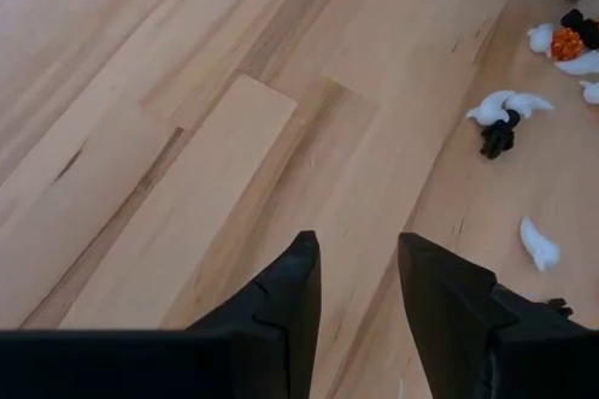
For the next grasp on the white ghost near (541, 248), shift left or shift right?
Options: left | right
right
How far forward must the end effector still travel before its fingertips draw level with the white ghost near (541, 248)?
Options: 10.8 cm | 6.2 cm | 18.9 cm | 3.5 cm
10.8 cm
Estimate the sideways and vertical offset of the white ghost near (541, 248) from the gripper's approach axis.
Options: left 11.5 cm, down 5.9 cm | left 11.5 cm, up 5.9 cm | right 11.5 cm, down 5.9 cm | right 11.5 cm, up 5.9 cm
right 11.5 cm, down 5.9 cm
